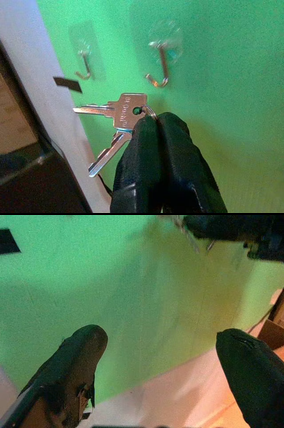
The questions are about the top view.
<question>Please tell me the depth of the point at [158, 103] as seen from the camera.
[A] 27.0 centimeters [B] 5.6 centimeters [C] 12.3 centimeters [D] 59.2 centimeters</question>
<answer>C</answer>
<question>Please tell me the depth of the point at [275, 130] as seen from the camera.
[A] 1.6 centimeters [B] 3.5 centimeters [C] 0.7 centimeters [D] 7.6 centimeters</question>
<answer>D</answer>
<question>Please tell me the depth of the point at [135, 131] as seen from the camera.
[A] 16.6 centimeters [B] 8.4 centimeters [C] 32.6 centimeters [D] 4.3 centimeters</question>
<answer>B</answer>
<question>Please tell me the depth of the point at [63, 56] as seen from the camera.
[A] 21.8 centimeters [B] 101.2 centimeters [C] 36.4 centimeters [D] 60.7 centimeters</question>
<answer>A</answer>
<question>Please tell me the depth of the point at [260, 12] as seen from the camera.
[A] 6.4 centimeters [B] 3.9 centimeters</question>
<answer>A</answer>
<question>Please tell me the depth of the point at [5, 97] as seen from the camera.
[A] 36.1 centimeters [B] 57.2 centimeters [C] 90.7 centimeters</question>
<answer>B</answer>
